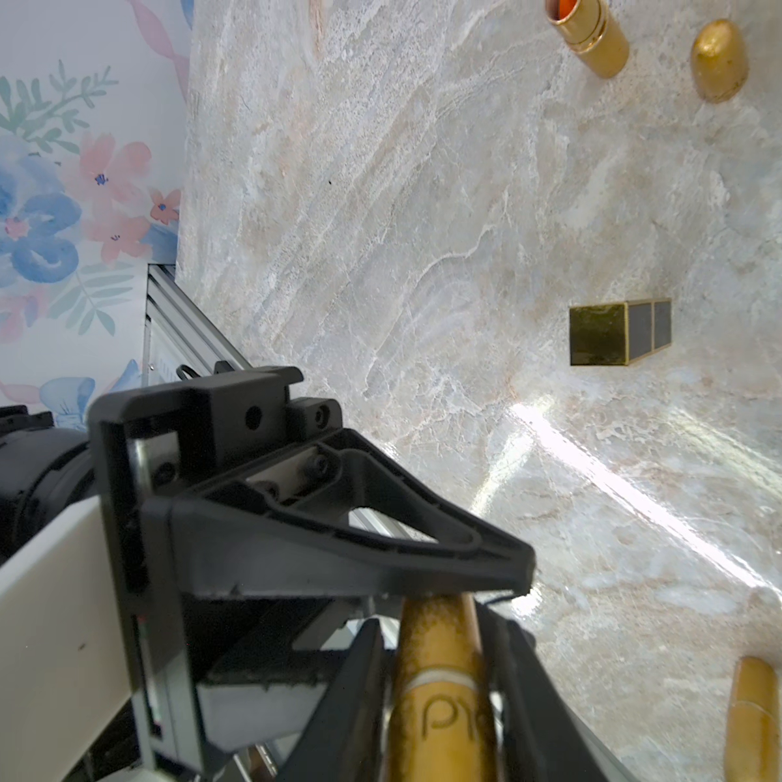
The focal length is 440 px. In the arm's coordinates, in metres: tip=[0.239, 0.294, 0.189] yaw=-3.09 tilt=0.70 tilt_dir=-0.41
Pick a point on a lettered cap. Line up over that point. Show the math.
Lettered cap: pixel (445, 717)
Spot straight below the gripper: (449, 641)
Error right in the image ~ 0.011 m
Error up in the image ~ 0.001 m
Image right, in the arm's axes = (cos(yaw), sin(yaw)) = (cos(-3.09), sin(-3.09)) = (-0.999, -0.052)
Image up, in the arm's axes = (-sin(yaw), cos(yaw)) = (0.052, -0.999)
Move = error right * image right + error up * image up = 0.011 * (-0.999, -0.052) + 0.001 * (0.052, -0.999) = (-0.011, -0.002) m
Goal = tip + move = (0.239, 0.294) + (-0.011, -0.002) = (0.228, 0.292) m
Distance to move = sqrt((-0.011)**2 + (-0.002)**2) = 0.011 m
Lined up to begin with (within 0.02 m)? 0.011 < 0.02, so yes
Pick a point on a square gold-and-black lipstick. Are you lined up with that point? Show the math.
Square gold-and-black lipstick: pixel (619, 330)
Spot straight below the gripper: (449, 641)
Error right in the image ~ 0.002 m
Error up in the image ~ 0.060 m
Image right, in the arm's axes = (cos(yaw), sin(yaw)) = (cos(-3.09), sin(-3.09)) = (-0.999, -0.052)
Image up, in the arm's axes = (-sin(yaw), cos(yaw)) = (0.052, -0.999)
Move = error right * image right + error up * image up = 0.002 * (-0.999, -0.052) + 0.060 * (0.052, -0.999) = (0.001, -0.060) m
Goal = tip + move = (0.239, 0.294) + (0.001, -0.060) = (0.240, 0.234) m
Distance to move = sqrt(0.001**2 + (-0.060)**2) = 0.060 m
Lined up (within 0.02 m)? 0.060 >= 0.02, so no
